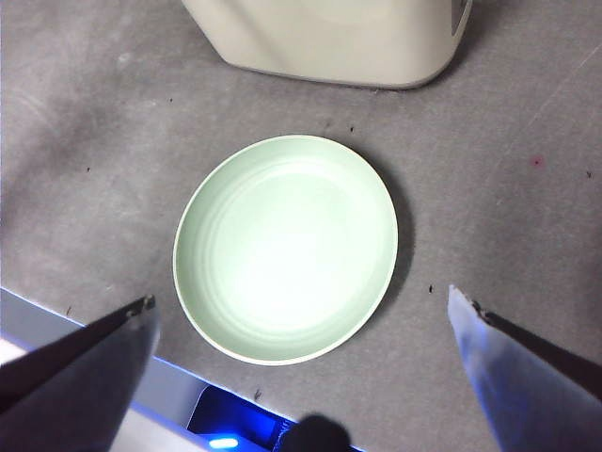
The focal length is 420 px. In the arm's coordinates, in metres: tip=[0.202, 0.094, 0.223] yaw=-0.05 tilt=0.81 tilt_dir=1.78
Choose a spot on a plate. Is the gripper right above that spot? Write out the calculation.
Plate: at (285, 249)
Going straight down, the gripper lands at: (379, 366)
Offset right in the picture ≈ -0.075 m
Offset up in the picture ≈ 0.098 m
Picture right, in the arm's axes = (cos(yaw), sin(yaw)) = (cos(-0.05), sin(-0.05)) = (0.999, -0.050)
Picture up, in the arm's axes = (-sin(yaw), cos(yaw)) = (0.050, 0.999)
Move = offset right × picture right + offset up × picture up = -0.075 × (0.999, -0.050) + 0.098 × (0.050, 0.999) = (-0.070, 0.102) m
Target = tip + move = (0.202, 0.094) + (-0.070, 0.102) = (0.132, 0.196) m
Distance to move = √((-0.070)² + 0.102²) = 0.124 m
Lined up (within 0.02 m)? 0.124 ≥ 0.02, so no
